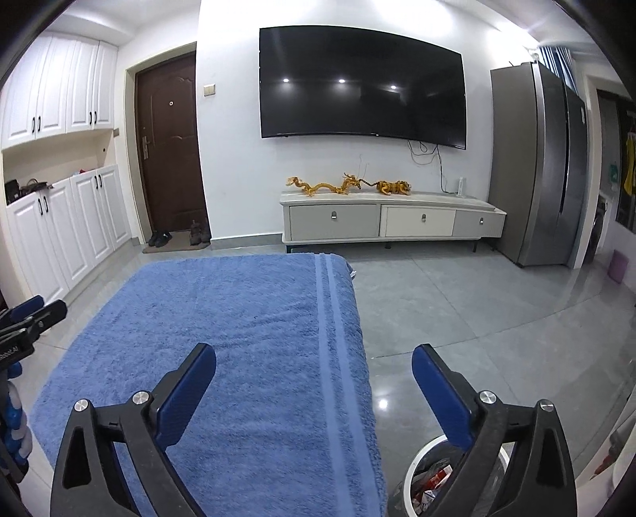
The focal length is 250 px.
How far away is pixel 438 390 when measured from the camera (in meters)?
0.083

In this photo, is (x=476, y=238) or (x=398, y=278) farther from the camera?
(x=476, y=238)

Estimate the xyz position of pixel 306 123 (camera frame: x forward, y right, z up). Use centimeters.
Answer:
(138.1, -4.9, 101.2)

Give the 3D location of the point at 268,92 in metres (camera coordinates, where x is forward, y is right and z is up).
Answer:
(1.240, -0.295, 1.205)

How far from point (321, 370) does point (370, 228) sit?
138.3 cm

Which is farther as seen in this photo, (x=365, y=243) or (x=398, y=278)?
(x=365, y=243)

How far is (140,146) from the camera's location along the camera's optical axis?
1810mm

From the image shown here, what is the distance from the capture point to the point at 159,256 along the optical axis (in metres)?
1.817

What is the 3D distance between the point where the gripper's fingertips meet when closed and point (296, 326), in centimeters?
27.2

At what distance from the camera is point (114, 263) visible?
69.54 inches

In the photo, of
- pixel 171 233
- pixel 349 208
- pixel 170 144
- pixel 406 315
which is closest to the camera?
pixel 406 315

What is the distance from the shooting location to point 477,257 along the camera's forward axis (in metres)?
1.662

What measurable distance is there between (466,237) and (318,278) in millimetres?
1684

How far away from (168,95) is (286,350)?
8.800 feet

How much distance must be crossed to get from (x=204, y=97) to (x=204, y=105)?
0.230 feet

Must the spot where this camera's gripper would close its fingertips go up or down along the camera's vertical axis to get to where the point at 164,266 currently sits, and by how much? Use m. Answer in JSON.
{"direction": "up", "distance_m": 0.066}

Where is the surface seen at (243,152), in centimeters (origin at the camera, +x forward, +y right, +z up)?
(150.9, -49.6, 87.7)

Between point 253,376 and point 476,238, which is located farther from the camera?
point 476,238

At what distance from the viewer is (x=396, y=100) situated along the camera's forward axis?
1313 mm

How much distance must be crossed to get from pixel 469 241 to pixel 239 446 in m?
2.276

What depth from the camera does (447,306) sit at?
1163mm

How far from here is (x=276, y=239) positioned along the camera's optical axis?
186.1 cm

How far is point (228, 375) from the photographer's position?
30.8 centimetres

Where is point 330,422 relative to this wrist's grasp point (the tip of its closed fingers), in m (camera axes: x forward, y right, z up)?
(0.117, 0.018, -0.130)

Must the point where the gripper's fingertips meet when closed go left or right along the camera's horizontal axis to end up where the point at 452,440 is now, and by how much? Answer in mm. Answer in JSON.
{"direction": "right", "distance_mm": 50}

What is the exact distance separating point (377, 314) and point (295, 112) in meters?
1.340

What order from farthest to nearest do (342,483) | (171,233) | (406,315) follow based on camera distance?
1. (171,233)
2. (406,315)
3. (342,483)
